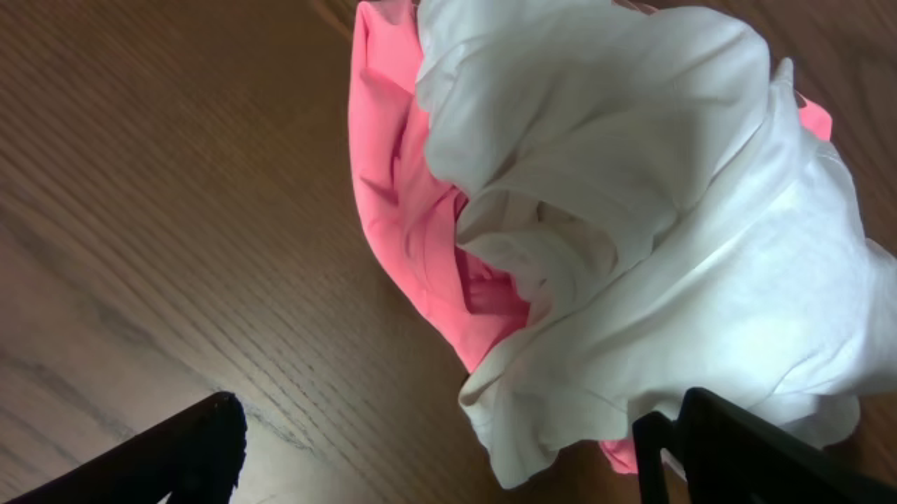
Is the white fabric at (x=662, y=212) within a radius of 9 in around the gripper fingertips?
yes
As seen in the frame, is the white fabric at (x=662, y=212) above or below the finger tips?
above
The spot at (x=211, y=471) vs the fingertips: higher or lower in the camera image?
lower
